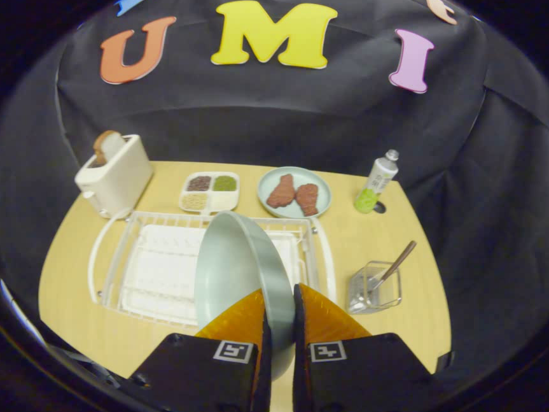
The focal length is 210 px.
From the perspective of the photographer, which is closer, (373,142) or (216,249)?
(216,249)

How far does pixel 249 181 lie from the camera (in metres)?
0.63

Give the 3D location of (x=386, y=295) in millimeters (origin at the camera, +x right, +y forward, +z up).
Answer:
(218, 322, -204)

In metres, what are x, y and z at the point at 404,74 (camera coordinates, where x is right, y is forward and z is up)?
(0.430, 0.439, 0.517)

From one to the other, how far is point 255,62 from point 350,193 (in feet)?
1.84

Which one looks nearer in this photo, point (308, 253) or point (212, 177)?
point (308, 253)

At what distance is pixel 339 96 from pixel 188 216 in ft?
1.97

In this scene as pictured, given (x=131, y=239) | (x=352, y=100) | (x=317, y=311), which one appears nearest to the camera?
(x=317, y=311)

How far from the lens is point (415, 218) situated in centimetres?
55.1

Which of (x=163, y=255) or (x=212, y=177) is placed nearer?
(x=163, y=255)

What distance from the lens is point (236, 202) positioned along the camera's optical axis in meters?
0.53

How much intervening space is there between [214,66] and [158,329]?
77.7cm

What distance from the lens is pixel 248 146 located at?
0.70m

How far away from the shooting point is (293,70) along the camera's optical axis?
483mm

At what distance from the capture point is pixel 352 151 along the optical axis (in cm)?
71.8

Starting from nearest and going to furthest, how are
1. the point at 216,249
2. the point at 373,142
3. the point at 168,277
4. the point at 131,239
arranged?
the point at 216,249 → the point at 168,277 → the point at 131,239 → the point at 373,142

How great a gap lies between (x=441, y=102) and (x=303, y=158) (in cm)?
65.8

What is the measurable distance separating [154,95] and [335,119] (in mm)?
625

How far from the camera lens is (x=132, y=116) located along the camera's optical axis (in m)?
0.53

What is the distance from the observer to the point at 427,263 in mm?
432

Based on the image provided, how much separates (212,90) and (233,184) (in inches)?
14.05

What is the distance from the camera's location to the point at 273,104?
576mm

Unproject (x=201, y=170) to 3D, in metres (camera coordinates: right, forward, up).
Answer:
(-0.247, 0.657, 0.138)
